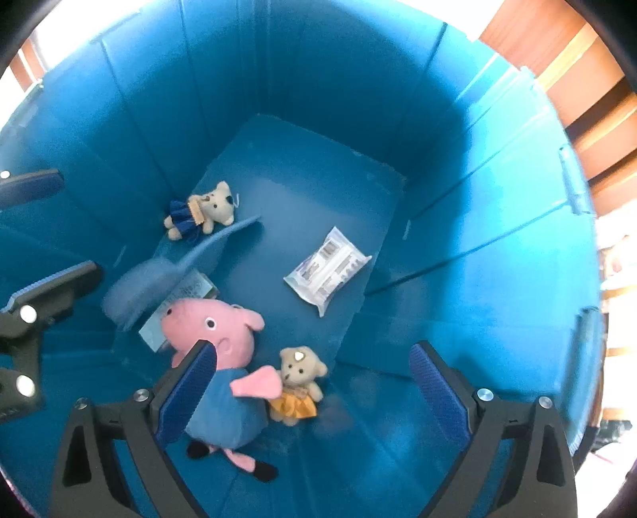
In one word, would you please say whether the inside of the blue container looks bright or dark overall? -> Bright
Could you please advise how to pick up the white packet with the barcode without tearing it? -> Pinch it gently by one edge
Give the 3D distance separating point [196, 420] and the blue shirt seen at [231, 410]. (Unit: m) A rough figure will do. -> approx. 0.04 m
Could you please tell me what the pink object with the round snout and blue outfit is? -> A plush toy pig
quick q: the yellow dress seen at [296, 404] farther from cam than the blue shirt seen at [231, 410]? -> yes
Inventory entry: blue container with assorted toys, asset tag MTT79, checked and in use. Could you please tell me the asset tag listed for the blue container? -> The asset tag listed is MTT79.
